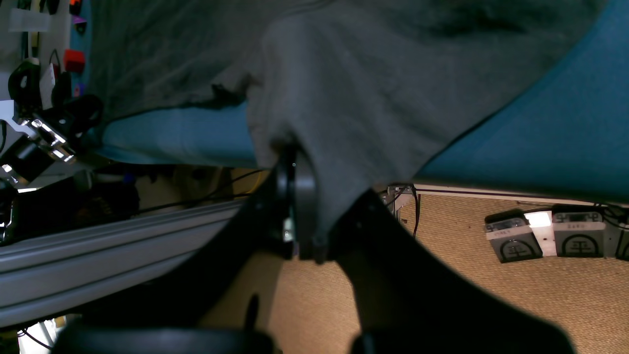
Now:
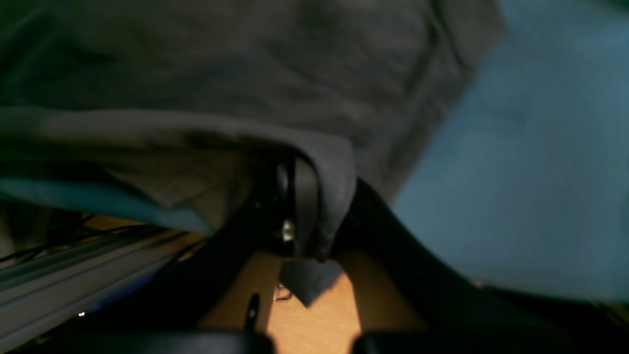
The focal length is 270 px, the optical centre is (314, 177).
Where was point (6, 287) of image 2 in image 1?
[161, 221]
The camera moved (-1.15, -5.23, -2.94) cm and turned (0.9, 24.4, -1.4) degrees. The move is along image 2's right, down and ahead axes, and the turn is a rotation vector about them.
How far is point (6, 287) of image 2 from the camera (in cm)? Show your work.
In image 1: (161, 221)
Lens distortion: too large to triangulate
Estimated depth ≈ 24.6 cm
